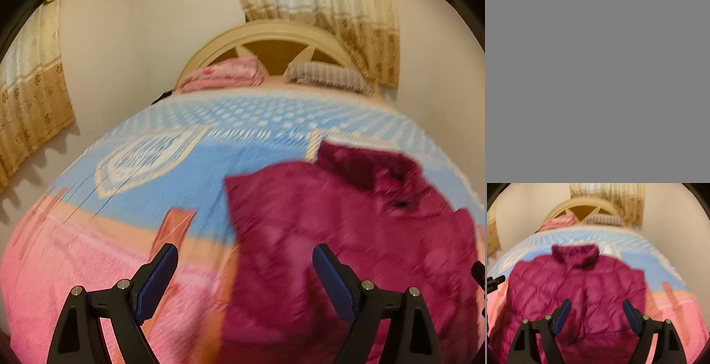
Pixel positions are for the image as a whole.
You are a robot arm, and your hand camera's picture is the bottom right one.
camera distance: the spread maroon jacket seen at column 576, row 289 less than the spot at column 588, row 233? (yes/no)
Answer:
Yes.
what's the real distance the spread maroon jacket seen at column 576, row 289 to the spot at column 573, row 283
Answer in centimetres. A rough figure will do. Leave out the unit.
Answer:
3
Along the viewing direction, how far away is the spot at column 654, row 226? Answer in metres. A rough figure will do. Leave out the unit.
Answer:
1.21
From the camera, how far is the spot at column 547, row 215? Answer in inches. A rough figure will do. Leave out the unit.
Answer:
49
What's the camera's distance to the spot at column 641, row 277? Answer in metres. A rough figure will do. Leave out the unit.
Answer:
0.22
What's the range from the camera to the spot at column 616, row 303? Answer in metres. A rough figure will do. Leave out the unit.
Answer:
0.18
